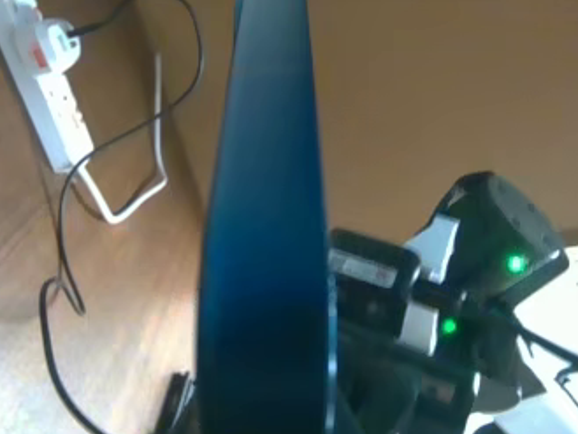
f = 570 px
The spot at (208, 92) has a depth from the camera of 97 cm.
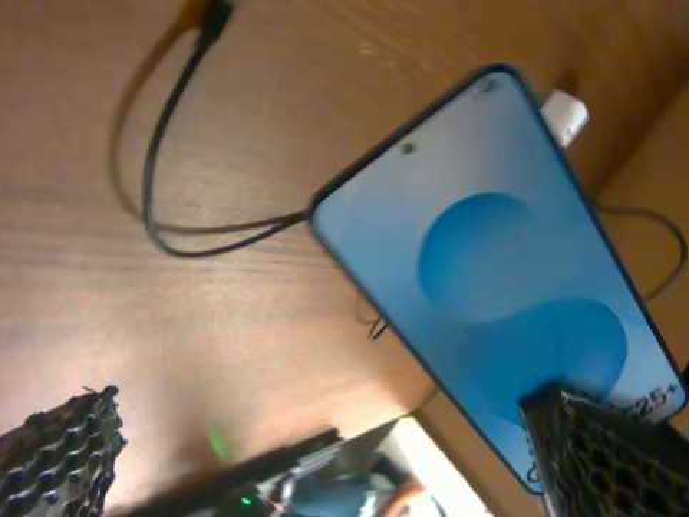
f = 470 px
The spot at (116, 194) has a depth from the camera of 24 cm.
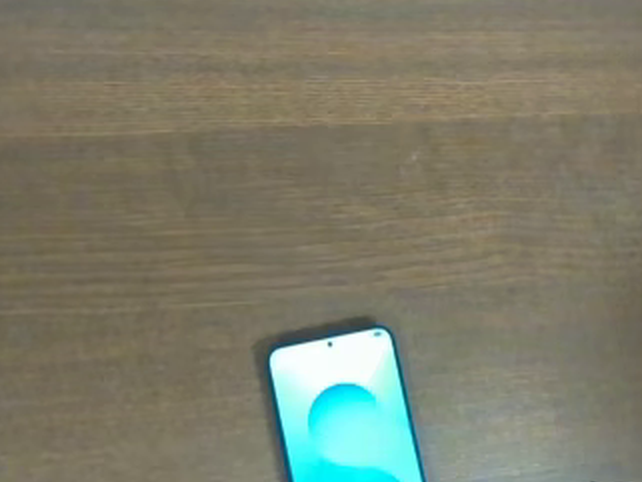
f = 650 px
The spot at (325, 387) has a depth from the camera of 36 cm.
